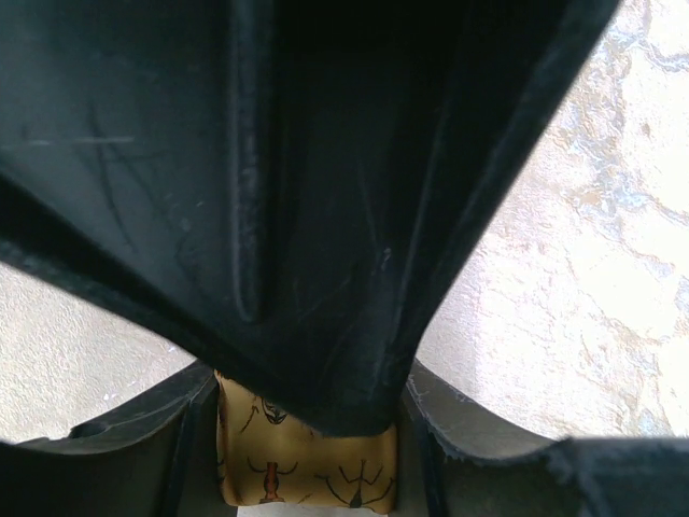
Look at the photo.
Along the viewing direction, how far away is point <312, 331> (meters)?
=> 0.066 meters
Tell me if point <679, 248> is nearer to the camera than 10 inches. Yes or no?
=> yes
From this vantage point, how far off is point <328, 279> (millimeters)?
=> 63 millimeters
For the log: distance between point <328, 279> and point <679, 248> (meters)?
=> 0.154 meters
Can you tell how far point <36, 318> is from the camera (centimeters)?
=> 15.5 centimeters
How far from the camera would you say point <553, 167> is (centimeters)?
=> 16.4 centimeters
